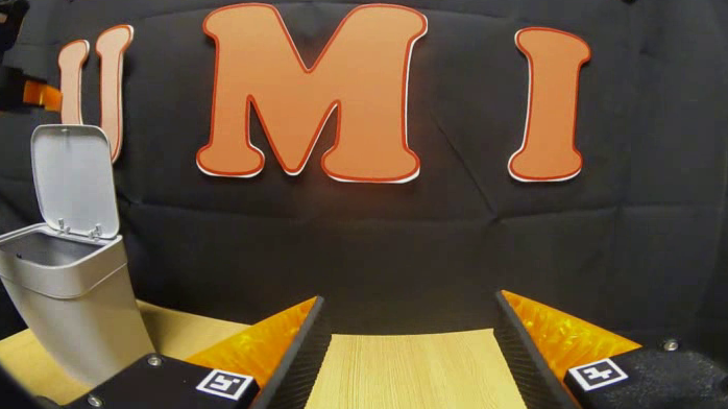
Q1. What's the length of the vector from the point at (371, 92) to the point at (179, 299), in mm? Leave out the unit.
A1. 626

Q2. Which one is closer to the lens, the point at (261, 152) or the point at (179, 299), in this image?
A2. point at (261, 152)

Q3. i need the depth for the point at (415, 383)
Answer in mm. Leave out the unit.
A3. 507

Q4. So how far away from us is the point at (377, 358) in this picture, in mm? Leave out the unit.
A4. 587

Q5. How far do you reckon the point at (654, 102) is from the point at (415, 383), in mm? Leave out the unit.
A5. 786

